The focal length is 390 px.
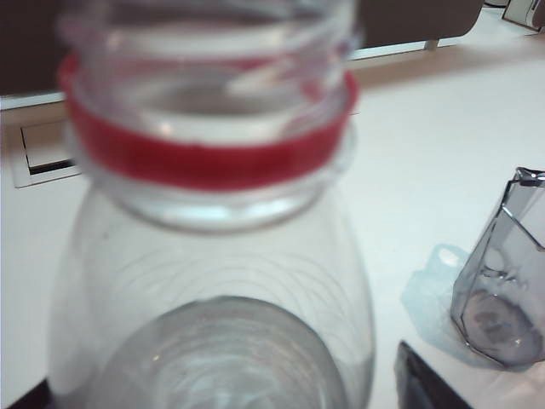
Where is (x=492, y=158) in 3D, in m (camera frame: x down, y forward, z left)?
(-0.056, 0.461, -0.252)

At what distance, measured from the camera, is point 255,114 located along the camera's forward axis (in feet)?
1.546

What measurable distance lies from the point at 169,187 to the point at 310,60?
362mm

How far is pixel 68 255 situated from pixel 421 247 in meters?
0.285

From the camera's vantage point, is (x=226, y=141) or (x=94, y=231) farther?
(x=226, y=141)

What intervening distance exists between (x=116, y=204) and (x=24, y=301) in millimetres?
106

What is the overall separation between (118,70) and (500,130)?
0.490 meters

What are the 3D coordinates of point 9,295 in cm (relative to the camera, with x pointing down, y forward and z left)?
(6.1, 26.5, 18.5)

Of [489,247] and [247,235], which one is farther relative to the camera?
[247,235]

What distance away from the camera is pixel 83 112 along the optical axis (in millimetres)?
442

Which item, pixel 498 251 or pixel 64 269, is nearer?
pixel 498 251

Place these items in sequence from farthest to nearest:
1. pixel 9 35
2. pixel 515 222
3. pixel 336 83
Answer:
pixel 336 83, pixel 9 35, pixel 515 222

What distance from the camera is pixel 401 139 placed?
478 millimetres

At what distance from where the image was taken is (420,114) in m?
0.535

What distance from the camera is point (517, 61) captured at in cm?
75.1

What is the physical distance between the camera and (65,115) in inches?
17.73

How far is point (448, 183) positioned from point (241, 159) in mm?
221

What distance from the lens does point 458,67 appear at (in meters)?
0.691

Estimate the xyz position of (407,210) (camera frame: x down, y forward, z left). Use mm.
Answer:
(4, 373, -123)

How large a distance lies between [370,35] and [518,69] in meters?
0.298

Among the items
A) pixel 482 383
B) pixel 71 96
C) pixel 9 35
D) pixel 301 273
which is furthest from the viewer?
pixel 71 96

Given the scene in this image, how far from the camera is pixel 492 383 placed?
0.806ft

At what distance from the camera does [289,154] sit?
426 mm
